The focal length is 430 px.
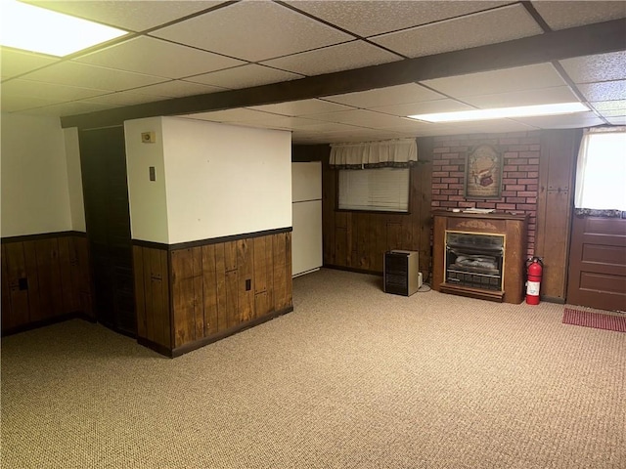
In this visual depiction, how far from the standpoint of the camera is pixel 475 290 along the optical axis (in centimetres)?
548

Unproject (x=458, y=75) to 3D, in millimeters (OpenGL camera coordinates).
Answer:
(674, 737, -1978)

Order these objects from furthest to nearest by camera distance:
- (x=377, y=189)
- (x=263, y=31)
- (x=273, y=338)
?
1. (x=377, y=189)
2. (x=273, y=338)
3. (x=263, y=31)

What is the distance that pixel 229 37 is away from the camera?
1705 mm

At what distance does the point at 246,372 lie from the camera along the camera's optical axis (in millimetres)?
3541

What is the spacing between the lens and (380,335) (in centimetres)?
433

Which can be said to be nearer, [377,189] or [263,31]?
[263,31]

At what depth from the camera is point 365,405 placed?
303 cm

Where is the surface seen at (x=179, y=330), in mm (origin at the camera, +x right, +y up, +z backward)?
(-1209, -872, -3859)

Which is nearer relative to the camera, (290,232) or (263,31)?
(263,31)

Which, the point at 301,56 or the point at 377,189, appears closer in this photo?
the point at 301,56

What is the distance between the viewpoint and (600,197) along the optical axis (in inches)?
191

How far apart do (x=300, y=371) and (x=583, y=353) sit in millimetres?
2551

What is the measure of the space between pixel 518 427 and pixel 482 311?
2.39 meters

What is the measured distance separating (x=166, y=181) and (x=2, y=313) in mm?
2344

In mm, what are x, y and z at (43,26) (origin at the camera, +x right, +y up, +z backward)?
(-1026, 791, -1623)

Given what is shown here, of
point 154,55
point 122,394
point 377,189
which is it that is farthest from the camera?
point 377,189

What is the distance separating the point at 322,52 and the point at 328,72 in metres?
0.40

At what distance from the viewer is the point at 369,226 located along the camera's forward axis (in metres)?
6.86

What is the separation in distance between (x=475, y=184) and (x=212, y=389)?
429 cm

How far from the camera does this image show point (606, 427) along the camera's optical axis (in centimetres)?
274

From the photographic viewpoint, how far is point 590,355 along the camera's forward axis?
379cm

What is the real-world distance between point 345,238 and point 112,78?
5.03 meters
